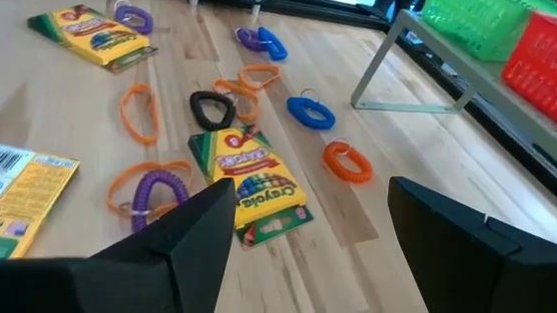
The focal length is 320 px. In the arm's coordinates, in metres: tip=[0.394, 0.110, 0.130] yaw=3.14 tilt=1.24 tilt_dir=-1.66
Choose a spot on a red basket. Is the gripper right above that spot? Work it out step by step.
Red basket: at (551, 73)
Where the gripper would land: below the image
Error right in the image ≈ 0.201 m
Error up in the image ≈ 0.150 m
Image right, in the arm's axes = (cos(yaw), sin(yaw)) = (cos(3.14), sin(3.14)) = (-1.000, 0.002)
Image up, in the arm's axes = (-sin(yaw), cos(yaw)) = (-0.002, -1.000)
Move = error right × image right + error up × image up = 0.201 × (-1.000, 0.002) + 0.150 × (-0.002, -1.000) = (-0.201, -0.150) m
Target = tip + move = (0.394, 0.110) + (-0.201, -0.150) = (0.193, -0.040) m
Length of the move = √((-0.201)² + (-0.150)²) = 0.251 m
Lined up (within 0.02 m)? 0.251 ≥ 0.02, so no
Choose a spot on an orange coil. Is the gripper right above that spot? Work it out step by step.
Orange coil: at (337, 149)
Where the gripper would land: below the image
Error right in the image ≈ 0.083 m
Error up in the image ≈ 0.190 m
Image right, in the arm's axes = (cos(yaw), sin(yaw)) = (cos(3.14), sin(3.14)) = (-1.000, 0.002)
Image up, in the arm's axes = (-sin(yaw), cos(yaw)) = (-0.002, -1.000)
Move = error right × image right + error up × image up = 0.083 × (-1.000, 0.002) + 0.190 × (-0.002, -1.000) = (-0.083, -0.190) m
Target = tip + move = (0.394, 0.110) + (-0.083, -0.190) = (0.311, -0.080) m
Length of the move = √((-0.083)² + (-0.190)²) = 0.207 m
Lined up (within 0.02 m)? 0.207 ≥ 0.02, so no
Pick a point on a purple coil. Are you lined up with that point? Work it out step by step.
Purple coil: at (127, 12)
Where the gripper would land: below the image
Error right in the image ≈ -0.205 m
Error up in the image ≈ 0.358 m
Image right, in the arm's axes = (cos(yaw), sin(yaw)) = (cos(3.14), sin(3.14)) = (-1.000, 0.002)
Image up, in the arm's axes = (-sin(yaw), cos(yaw)) = (-0.002, -1.000)
Move = error right × image right + error up × image up = -0.205 × (-1.000, 0.002) + 0.358 × (-0.002, -1.000) = (0.204, -0.358) m
Target = tip + move = (0.394, 0.110) + (0.204, -0.358) = (0.598, -0.248) m
Length of the move = √(0.204² + (-0.358)²) = 0.412 m
Lined up (within 0.02 m)? 0.412 ≥ 0.02, so no
